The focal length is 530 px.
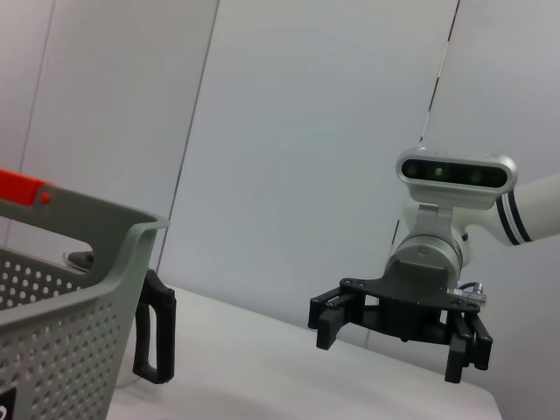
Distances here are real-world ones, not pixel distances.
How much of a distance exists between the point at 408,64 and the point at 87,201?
617 millimetres

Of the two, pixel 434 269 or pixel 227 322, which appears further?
pixel 227 322

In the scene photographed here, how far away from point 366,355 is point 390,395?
13.4 cm

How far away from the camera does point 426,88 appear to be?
86.1 centimetres

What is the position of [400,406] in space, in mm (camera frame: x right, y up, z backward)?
(156, -240, -666)

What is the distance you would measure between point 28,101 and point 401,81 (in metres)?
0.562

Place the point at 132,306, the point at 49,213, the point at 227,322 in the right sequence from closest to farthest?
the point at 132,306 < the point at 49,213 < the point at 227,322

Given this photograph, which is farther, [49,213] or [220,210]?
[220,210]

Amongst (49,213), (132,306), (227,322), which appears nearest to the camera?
(132,306)

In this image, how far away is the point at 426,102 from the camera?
862 millimetres

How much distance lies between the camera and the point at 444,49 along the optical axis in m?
0.853

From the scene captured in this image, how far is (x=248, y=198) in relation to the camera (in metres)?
0.931

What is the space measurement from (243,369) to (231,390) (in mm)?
66

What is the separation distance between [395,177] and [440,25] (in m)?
0.248

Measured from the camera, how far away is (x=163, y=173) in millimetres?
898

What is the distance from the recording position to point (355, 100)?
88.5cm

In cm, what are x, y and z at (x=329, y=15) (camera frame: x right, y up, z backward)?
(9.2, 32.8, -89.0)

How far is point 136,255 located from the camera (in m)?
0.345

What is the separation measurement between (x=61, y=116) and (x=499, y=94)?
0.638m

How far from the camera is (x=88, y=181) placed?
0.705 metres

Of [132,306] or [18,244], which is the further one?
[18,244]

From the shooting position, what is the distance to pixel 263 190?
92.5 cm

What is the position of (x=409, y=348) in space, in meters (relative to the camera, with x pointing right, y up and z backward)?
(0.223, -0.223, -0.880)
